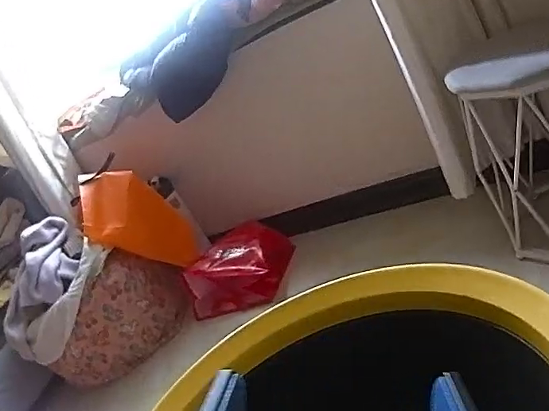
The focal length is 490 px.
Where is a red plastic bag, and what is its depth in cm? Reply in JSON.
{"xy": [243, 267], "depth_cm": 146.2}
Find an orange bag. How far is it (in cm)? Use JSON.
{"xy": [123, 213], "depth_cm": 142.1}
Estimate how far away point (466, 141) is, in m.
1.036
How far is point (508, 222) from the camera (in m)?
1.030
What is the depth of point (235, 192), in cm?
163.0
